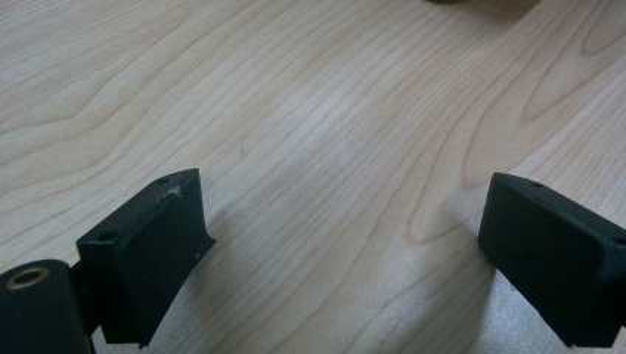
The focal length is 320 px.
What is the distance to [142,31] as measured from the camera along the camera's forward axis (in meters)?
0.139

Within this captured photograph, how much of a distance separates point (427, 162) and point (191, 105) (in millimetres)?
90

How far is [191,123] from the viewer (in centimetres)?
11.8

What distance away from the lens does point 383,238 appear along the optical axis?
3.94 inches

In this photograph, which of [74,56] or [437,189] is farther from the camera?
[74,56]

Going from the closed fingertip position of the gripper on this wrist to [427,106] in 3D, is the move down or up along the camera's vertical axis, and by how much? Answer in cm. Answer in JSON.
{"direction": "up", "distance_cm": 3.4}

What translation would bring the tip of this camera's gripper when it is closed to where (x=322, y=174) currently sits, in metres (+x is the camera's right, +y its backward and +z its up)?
(-0.006, 0.004, 0.008)

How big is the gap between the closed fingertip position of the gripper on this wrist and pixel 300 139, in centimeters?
2.5

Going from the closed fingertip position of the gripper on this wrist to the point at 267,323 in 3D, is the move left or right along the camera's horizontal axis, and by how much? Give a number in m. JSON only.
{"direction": "left", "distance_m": 0.022}

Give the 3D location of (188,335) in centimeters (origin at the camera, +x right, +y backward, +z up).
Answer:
(-3.4, -8.8, -4.4)

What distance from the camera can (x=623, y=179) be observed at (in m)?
0.110

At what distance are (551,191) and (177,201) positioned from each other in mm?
87

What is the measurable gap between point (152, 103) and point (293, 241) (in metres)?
0.077

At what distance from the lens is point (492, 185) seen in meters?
0.083

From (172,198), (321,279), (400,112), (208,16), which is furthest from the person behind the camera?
(208,16)

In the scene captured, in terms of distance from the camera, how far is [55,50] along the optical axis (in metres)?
0.134

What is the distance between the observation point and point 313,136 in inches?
4.57

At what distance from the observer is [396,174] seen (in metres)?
0.110

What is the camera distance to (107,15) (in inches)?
5.67

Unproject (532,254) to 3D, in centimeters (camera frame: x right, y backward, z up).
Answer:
(4.7, -6.9, -1.7)

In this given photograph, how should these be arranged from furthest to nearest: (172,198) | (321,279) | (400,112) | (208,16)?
(208,16) > (400,112) > (321,279) > (172,198)

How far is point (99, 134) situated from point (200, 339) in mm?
82

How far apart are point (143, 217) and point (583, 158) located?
140mm

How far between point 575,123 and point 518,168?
1.31 inches

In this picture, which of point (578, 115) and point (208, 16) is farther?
point (208, 16)

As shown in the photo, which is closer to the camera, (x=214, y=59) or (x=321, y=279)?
(x=321, y=279)

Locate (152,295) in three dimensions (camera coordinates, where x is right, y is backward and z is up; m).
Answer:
(-0.034, -0.067, -0.025)
